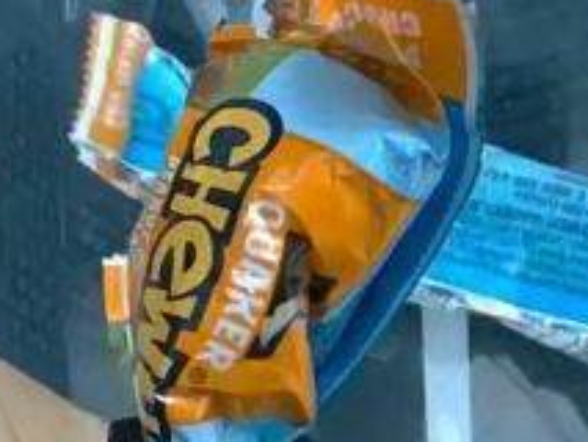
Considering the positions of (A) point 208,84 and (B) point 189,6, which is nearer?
(A) point 208,84

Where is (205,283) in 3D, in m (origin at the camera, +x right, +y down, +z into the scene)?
(-0.008, 0.006, 0.082)

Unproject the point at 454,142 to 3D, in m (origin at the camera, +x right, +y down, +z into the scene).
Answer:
(0.015, -0.008, 0.095)

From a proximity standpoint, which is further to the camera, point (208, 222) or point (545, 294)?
point (545, 294)

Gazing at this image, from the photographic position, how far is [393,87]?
92mm

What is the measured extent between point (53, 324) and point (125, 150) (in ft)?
0.178

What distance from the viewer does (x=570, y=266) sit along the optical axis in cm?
16.8

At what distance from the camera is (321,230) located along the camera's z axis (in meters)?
0.084

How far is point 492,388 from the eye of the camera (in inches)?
7.59

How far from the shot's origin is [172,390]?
0.277ft

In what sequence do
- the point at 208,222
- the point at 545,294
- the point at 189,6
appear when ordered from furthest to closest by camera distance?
the point at 189,6 → the point at 545,294 → the point at 208,222

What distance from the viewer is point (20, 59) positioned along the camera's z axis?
0.205m

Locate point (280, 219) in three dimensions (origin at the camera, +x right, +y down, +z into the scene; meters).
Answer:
(-0.002, 0.000, 0.082)

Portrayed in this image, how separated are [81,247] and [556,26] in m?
0.109

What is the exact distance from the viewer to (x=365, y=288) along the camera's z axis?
9.3 cm

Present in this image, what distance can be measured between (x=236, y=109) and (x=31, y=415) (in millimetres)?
153

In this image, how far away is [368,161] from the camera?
0.086 m

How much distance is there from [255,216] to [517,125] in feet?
0.386

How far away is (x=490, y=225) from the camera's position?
0.565 feet

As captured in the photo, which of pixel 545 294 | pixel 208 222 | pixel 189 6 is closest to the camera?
pixel 208 222
